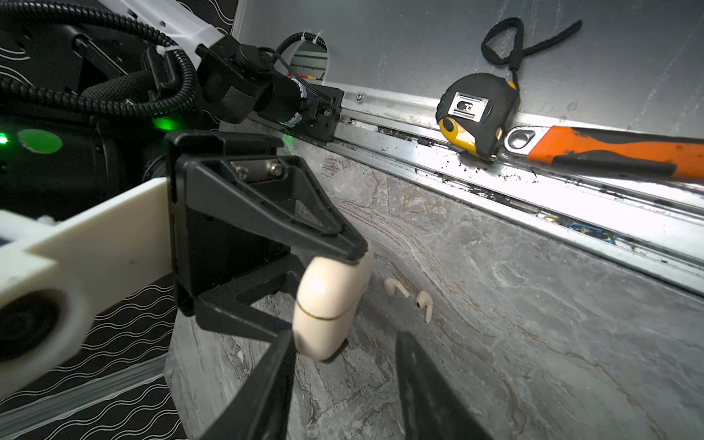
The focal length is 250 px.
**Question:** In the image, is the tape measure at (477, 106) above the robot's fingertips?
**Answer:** Yes.

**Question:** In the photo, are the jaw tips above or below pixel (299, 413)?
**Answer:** In the photo, the jaw tips are above pixel (299, 413).

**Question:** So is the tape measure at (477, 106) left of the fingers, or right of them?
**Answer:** Hmm, right.

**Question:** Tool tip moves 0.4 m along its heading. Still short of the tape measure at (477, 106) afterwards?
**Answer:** No

